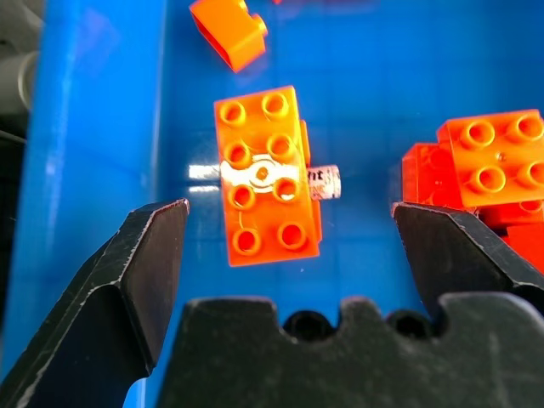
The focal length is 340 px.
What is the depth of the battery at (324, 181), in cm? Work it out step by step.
True size ≈ 1.3 cm
Edges: (323, 166), (326, 199)
Size in the image = √((326 − 323)² + (199 − 166)²) = 33 px
Depth = focal length × true size / size in the image = 340 × 1.3 / 33 = 13.4 cm
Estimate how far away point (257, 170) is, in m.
0.109
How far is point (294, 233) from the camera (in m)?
0.105
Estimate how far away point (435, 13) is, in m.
0.152
